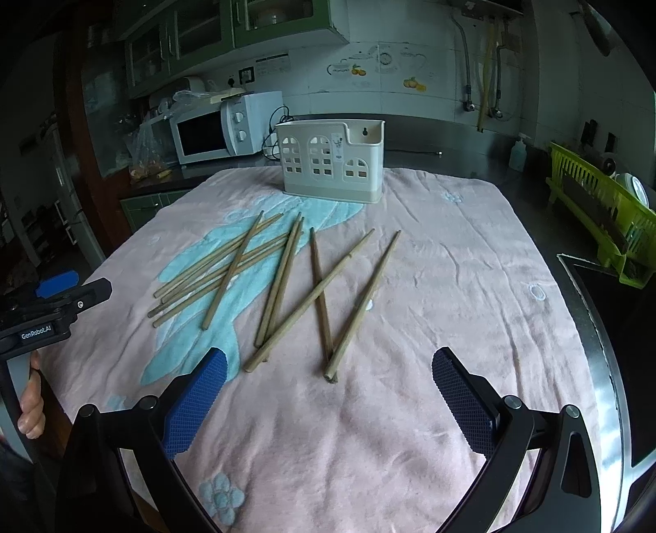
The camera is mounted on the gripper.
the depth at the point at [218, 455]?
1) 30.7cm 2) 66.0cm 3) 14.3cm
3

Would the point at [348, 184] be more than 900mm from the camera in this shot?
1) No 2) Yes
1

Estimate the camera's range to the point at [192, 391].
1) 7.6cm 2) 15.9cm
1

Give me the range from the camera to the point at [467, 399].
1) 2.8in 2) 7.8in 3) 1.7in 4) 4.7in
1

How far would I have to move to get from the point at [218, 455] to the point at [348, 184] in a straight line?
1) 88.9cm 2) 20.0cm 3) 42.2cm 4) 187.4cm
3

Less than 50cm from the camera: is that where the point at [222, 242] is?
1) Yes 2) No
1

